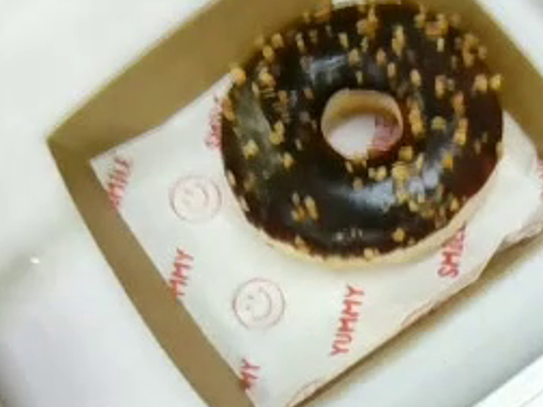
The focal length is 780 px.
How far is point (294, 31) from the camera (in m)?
0.248
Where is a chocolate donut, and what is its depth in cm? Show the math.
Location: (388, 54)
Edges: (220, 130), (500, 130)
Apparent size = 500 − 220 = 280 px
Physical size ≈ 9.0 cm
Depth = focal length × physical size ÷ apparent size = 780 × 9.0 ÷ 280 = 25.1 cm
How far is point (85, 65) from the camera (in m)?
0.296
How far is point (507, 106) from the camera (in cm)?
25.5
